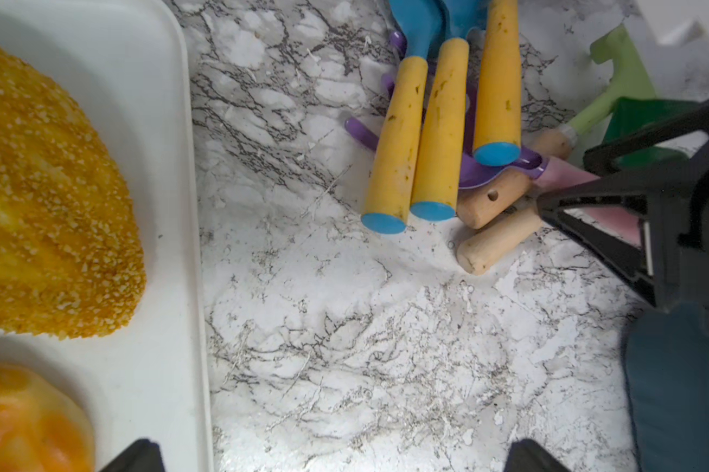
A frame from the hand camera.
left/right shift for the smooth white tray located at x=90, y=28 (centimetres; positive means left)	12.3
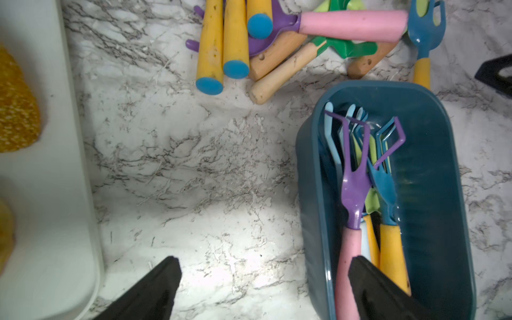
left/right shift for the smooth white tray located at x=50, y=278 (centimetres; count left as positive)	17.5
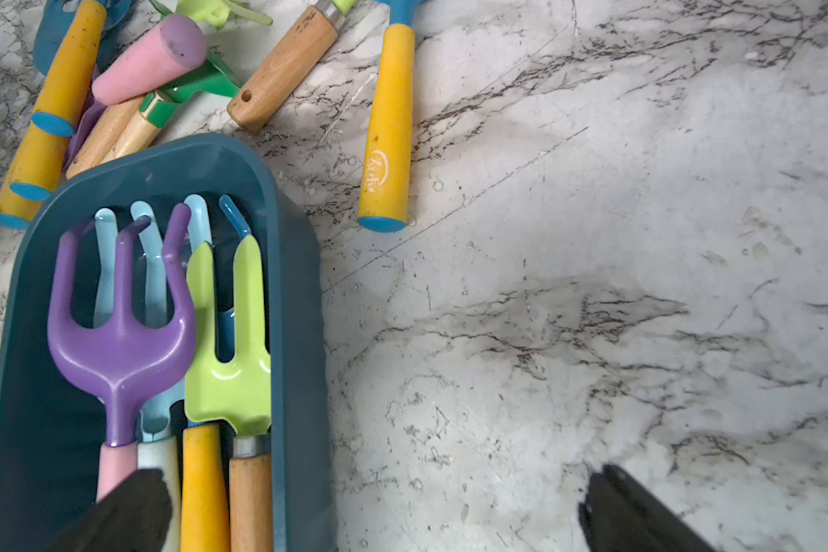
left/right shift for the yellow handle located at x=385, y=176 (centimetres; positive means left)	-0.3
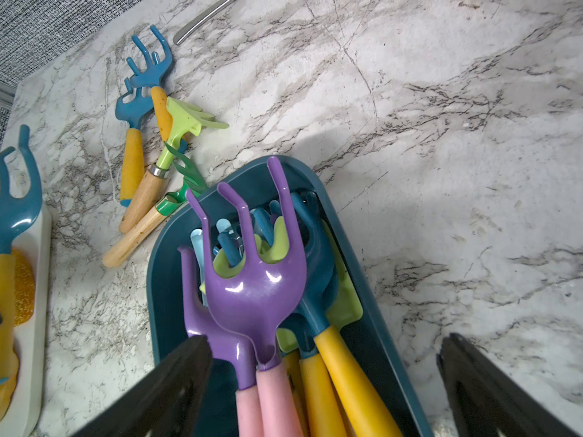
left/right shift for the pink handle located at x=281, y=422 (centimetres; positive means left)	2.5
